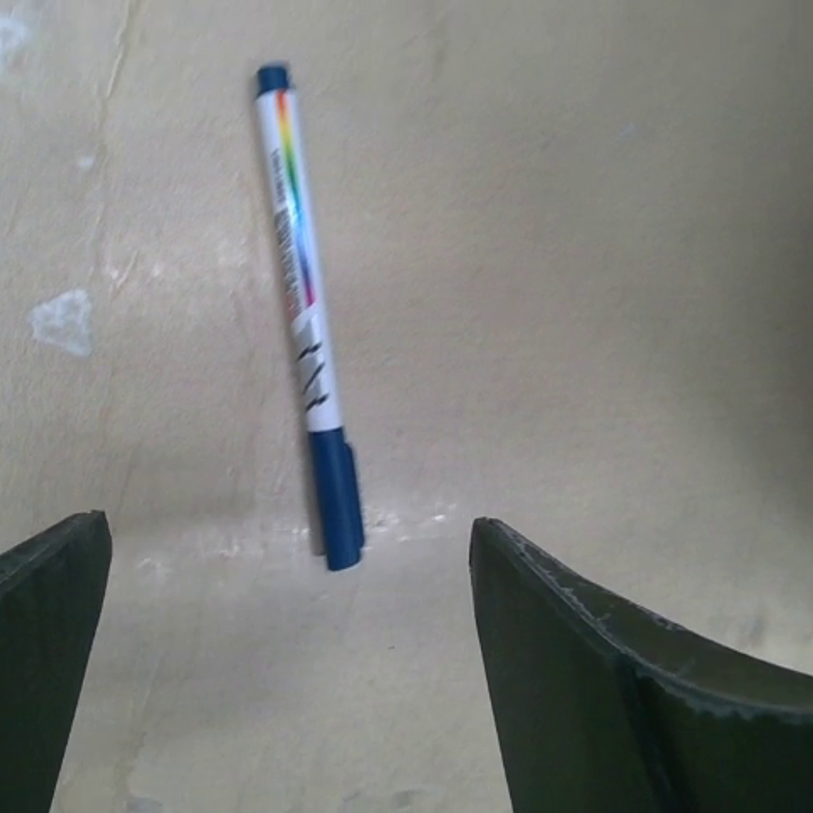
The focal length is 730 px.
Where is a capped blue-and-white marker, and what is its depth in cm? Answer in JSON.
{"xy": [307, 305], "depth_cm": 20.8}
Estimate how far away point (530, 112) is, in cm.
22.9
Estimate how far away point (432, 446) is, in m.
0.230
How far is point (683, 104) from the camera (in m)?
0.248
